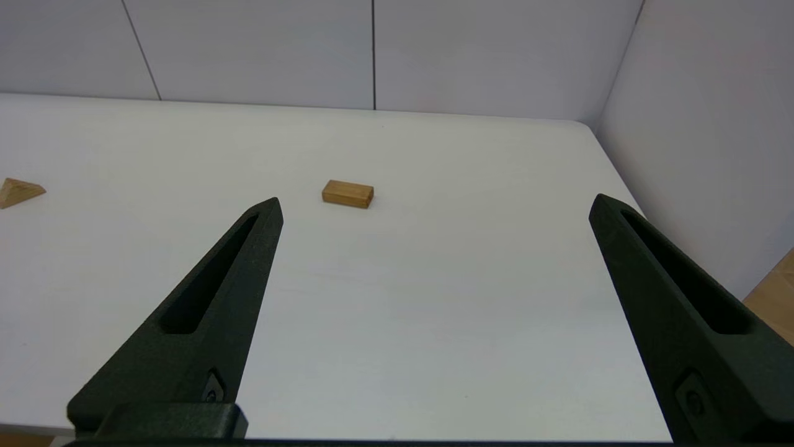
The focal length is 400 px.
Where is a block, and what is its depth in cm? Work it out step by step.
Pixel: (343, 193)
Edges: (323, 189), (372, 197)
Apparent span = sqrt((372 - 323)^2 + (197 - 189)^2) = 50 px
Physical span ≈ 6.2 cm
Depth = focal length * physical span / apparent span = 400 * 6.2 / 50 = 49.6 cm
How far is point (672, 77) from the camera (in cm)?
48.5
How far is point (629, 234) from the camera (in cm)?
10.0
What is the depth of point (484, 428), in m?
0.290
